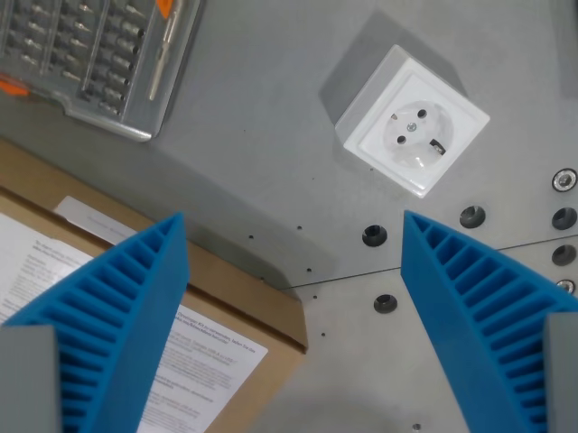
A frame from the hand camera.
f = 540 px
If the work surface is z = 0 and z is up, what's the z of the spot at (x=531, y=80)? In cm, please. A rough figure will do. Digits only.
0

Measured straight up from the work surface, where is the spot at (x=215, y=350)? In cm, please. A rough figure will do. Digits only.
6

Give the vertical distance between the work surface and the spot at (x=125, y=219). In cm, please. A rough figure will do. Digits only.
2

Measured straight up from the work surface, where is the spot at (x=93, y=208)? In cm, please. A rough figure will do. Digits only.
3

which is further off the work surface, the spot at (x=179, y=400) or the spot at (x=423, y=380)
spot at (x=179, y=400)

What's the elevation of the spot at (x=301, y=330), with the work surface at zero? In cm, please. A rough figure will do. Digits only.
4

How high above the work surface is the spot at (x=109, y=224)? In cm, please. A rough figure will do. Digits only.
4

